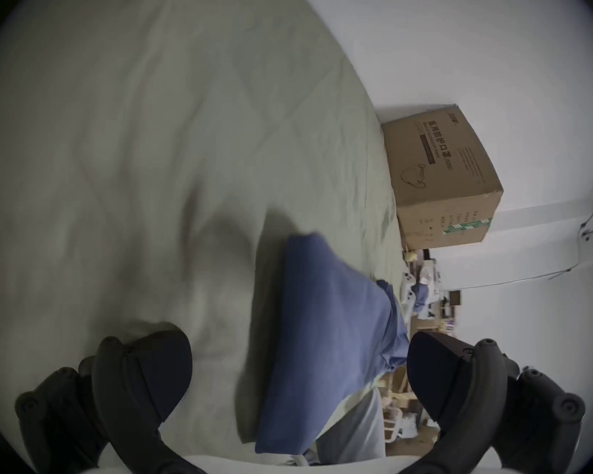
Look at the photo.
(1) How far does the camera sit from the point at [371, 66]?
Solution: approximately 0.689 m
(2) Range to the point at [389, 114]?
Solution: approximately 0.897 m
(3) For this image, is the point at [388, 91] less than 0.47 m away from the camera? Write 1 for yes and 0 for no.
Solution: 0
(4) Find the depth of the point at [457, 226].
Solution: approximately 0.679 m
(5) Distance of the point at [389, 114] relative to the point at [457, 226]?
Solution: approximately 0.681 m
(6) Give me the depth of the point at [383, 81].
Solution: approximately 0.740 m
(7) Let me know the depth of the point at [411, 216].
Solution: approximately 0.769 m
